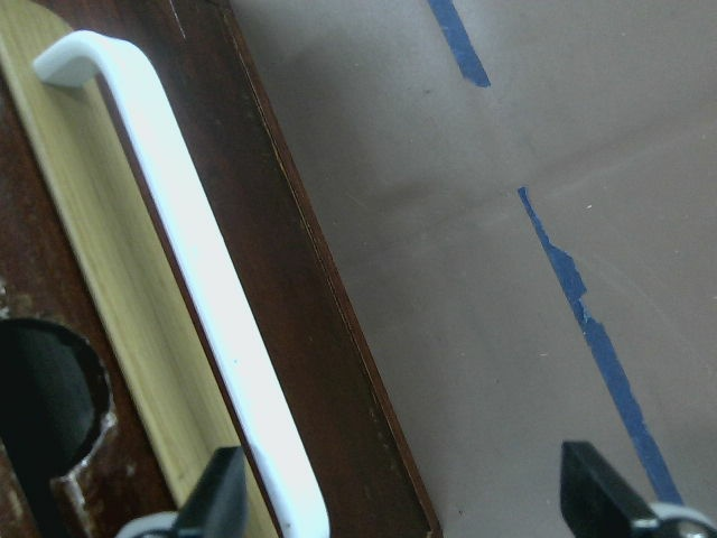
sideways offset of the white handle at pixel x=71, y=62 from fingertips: left 9.2 centimeters
